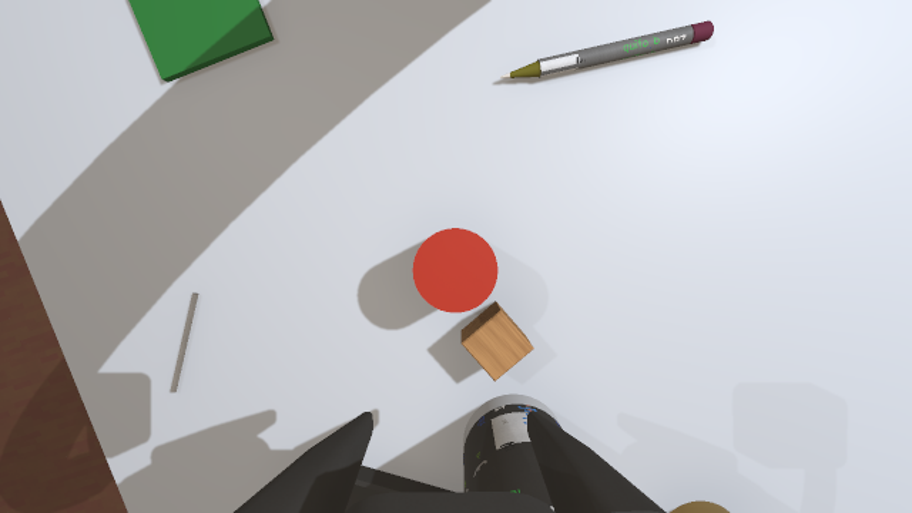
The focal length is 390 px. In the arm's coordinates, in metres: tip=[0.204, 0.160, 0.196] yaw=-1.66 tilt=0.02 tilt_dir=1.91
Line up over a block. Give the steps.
Block: pixel (495, 341)
Where the gripper would land: (453, 342)
Error right in the image ≈ 0.025 m
Error up in the image ≈ 0.010 m
Image right, in the arm's axes = (cos(yaw), sin(yaw)) = (cos(-1.66), sin(-1.66)) = (-0.089, -0.996)
Image up, in the arm's axes = (-sin(yaw), cos(yaw)) = (0.996, -0.089)
Move = error right × image right + error up × image up = 0.025 × (-0.089, -0.996) + 0.010 × (0.996, -0.089) = (0.008, -0.026) m
Target = tip + move = (0.204, 0.160) + (0.008, -0.026) = (0.212, 0.134) m
Distance to move = √(0.008² + (-0.026)²) = 0.027 m
Lined up before moving (within 0.02 m)? 0.027 ≥ 0.02, so no
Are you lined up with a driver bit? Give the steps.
Driver bit: pixel (184, 342)
Where the gripper would land: (453, 342)
Error right in the image ≈ -0.181 m
Error up in the image ≈ -0.001 m
Image right, in the arm's axes = (cos(yaw), sin(yaw)) = (cos(-1.66), sin(-1.66)) = (-0.089, -0.996)
Image up, in the arm's axes = (-sin(yaw), cos(yaw)) = (0.996, -0.089)
Move = error right × image right + error up × image up = -0.181 × (-0.089, -0.996) + (-0.001) × (0.996, -0.089) = (0.015, 0.180) m
Target = tip + move = (0.204, 0.160) + (0.015, 0.180) = (0.219, 0.340) m
Distance to move = √(0.015² + 0.180²) = 0.181 m
Lined up (within 0.02 m)? 0.181 ≥ 0.02, so no
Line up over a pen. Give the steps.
Pen: pixel (616, 52)
Where the gripper would land: (453, 342)
Error right in the image ≈ 0.099 m
Error up in the image ≈ 0.187 m
Image right, in the arm's axes = (cos(yaw), sin(yaw)) = (cos(-1.66), sin(-1.66)) = (-0.089, -0.996)
Image up, in the arm's axes = (-sin(yaw), cos(yaw)) = (0.996, -0.089)
Move = error right × image right + error up × image up = 0.099 × (-0.089, -0.996) + 0.187 × (0.996, -0.089) = (0.177, -0.115) m
Target = tip + move = (0.204, 0.160) + (0.177, -0.115) = (0.381, 0.045) m
Distance to move = √(0.177² + (-0.115)²) = 0.211 m
Lined up before moving (within 0.02 m)? 0.211 ≥ 0.02, so no
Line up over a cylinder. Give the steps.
Cylinder: pixel (455, 270)
Where the gripper would land: (453, 342)
Error right in the image ≈ 0.001 m
Error up in the image ≈ 0.055 m
Image right, in the arm's axes = (cos(yaw), sin(yaw)) = (cos(-1.66), sin(-1.66)) = (-0.089, -0.996)
Image up, in the arm's axes = (-sin(yaw), cos(yaw)) = (0.996, -0.089)
Move = error right × image right + error up × image up = 0.001 × (-0.089, -0.996) + 0.055 × (0.996, -0.089) = (0.055, -0.006) m
Target = tip + move = (0.204, 0.160) + (0.055, -0.006) = (0.259, 0.154) m
Distance to move = √(0.055² + (-0.006)²) = 0.055 m
Lined up before moving (within 0.02 m)? 0.055 ≥ 0.02, so no
